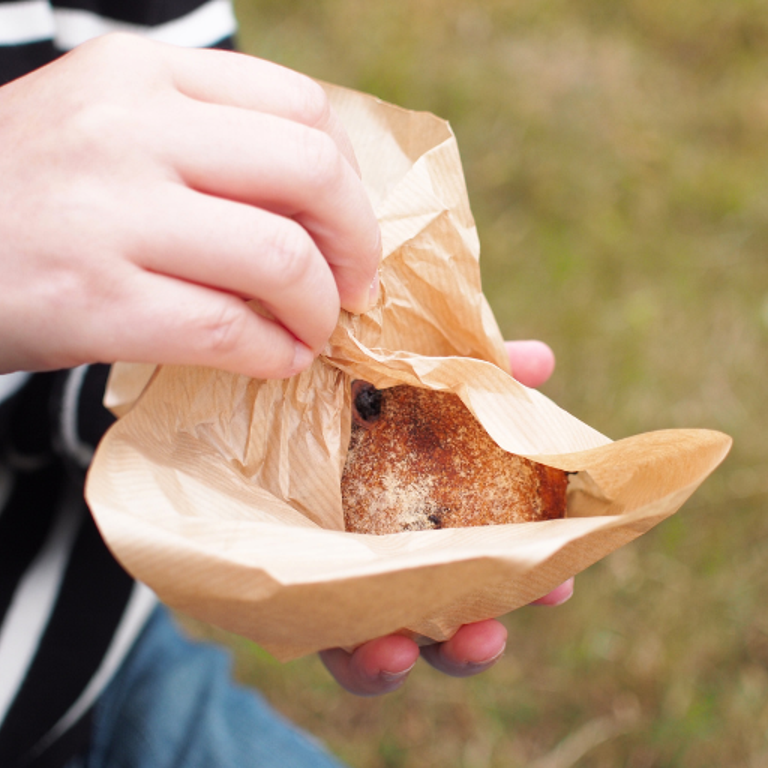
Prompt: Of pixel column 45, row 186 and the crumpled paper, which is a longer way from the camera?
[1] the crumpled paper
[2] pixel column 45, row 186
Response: 1

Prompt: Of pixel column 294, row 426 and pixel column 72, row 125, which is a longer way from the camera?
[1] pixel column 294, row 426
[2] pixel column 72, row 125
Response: 1

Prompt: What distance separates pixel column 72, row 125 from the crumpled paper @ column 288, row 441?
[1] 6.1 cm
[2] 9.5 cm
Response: 2

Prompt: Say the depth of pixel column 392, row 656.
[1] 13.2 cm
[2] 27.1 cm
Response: 2

